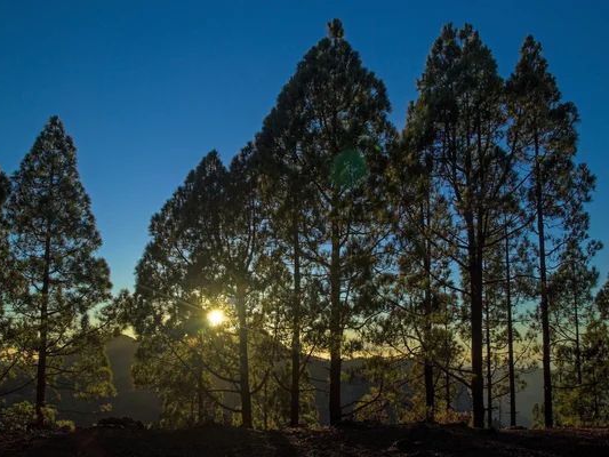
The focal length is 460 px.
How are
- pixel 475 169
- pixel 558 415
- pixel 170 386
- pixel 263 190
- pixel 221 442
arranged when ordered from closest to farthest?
1. pixel 221 442
2. pixel 475 169
3. pixel 263 190
4. pixel 170 386
5. pixel 558 415

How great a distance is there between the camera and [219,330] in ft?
52.6

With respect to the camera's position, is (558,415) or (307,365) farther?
(558,415)

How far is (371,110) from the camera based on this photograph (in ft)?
44.5

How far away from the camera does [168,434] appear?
10.3 metres

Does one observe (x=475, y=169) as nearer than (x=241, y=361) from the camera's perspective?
Yes

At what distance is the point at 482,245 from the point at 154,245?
11.0m

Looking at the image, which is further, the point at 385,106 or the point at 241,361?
the point at 241,361

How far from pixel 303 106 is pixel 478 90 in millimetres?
4907

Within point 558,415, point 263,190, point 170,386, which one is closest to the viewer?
point 263,190

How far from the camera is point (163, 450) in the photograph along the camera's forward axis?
29.5 ft

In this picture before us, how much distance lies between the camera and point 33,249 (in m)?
17.1

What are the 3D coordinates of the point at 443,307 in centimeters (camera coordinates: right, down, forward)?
(456, 260, 1511)

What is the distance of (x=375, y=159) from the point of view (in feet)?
41.3

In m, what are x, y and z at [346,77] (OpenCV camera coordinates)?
(1.26, -4.52, 13.71)

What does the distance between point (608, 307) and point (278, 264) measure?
12.2 metres

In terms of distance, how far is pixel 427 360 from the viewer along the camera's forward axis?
13221 mm

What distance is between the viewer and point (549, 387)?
646 inches

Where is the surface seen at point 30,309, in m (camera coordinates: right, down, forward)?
(-9.81, 2.88, 16.16)

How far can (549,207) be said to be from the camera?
43.8 feet

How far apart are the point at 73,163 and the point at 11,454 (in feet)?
42.6

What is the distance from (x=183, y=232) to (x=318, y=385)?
202 feet

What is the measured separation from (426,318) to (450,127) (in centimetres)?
524
